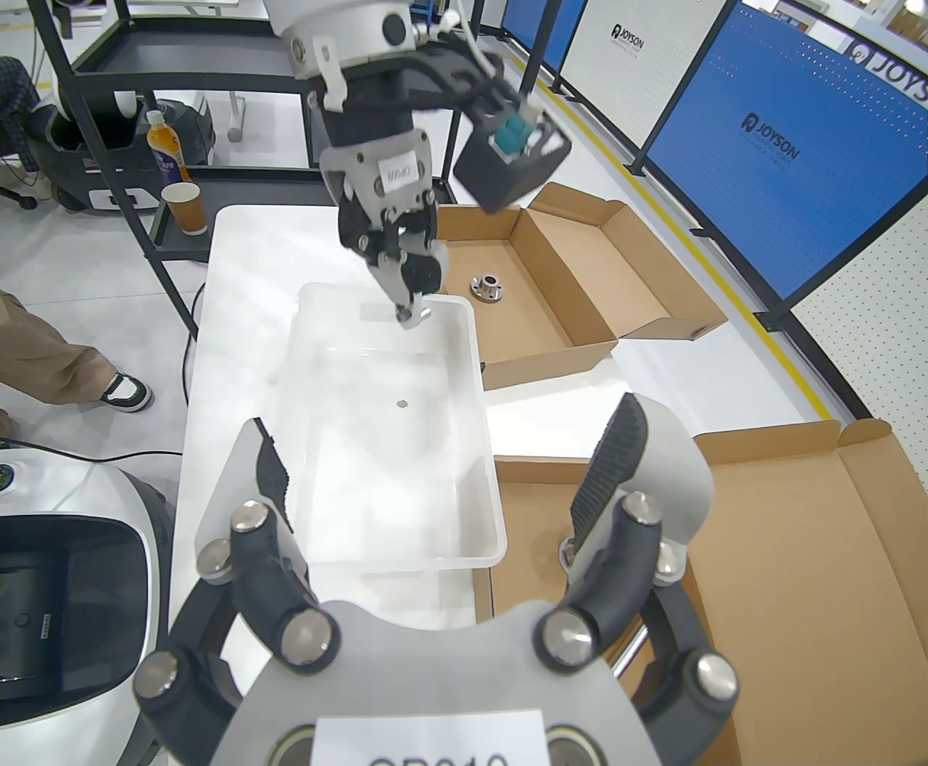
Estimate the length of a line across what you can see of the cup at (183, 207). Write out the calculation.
True size ≈ 11.7 cm
Edge pixels: (179, 183), (189, 234)
Apparent size = √((189 − 179)² + (234 − 183)²) = 52 px
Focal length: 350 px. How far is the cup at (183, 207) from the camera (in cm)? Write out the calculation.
Distance from the camera = focal length × true size / apparent size = 350 × 11.7 / 52 = 78.7 cm
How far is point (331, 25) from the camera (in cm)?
16.7
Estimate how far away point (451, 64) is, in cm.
17.9
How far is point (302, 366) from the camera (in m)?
0.41
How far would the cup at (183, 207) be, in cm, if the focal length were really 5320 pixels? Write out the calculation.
Distance from the camera = focal length × true size / apparent size = 5320 × 11.7 / 52 = 1197.0 cm
